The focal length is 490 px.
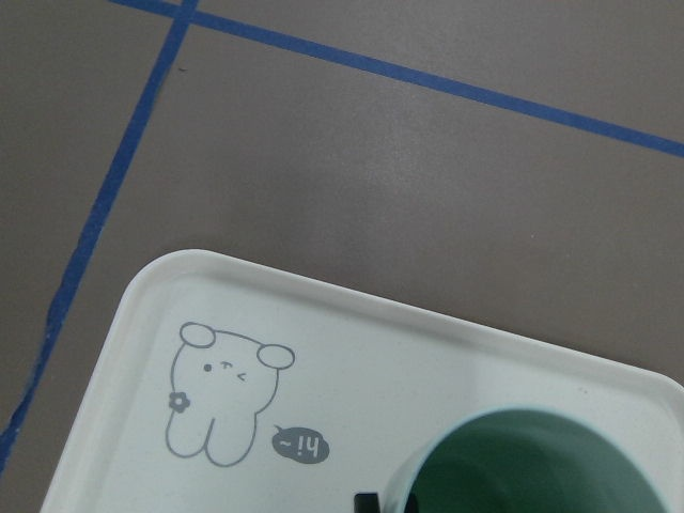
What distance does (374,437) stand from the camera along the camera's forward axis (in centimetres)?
25.0

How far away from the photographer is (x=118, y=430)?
9.44 inches

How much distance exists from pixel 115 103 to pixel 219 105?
60mm

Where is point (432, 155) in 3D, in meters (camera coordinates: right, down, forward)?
(0.054, -0.060, 0.298)

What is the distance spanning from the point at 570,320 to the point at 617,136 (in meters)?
0.126

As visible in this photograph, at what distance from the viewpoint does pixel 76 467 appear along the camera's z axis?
232mm

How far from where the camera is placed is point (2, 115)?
0.920ft

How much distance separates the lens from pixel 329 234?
279mm

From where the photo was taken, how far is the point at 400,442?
0.250 metres

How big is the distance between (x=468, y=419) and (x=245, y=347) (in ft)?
0.409

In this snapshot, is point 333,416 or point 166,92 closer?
point 333,416

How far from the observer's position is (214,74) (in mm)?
299

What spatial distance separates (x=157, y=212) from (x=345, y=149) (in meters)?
0.113

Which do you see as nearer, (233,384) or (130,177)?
(233,384)

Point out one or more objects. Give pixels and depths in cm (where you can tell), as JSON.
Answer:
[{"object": "small pale mint-green plastic tumbler", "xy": [534, 470]}, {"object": "rabbit drawing", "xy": [227, 391], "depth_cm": 24.9}]

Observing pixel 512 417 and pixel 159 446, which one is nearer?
pixel 512 417

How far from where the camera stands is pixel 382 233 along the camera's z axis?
11.11 inches

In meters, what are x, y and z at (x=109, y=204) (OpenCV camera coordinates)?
(-0.129, -0.028, 0.272)
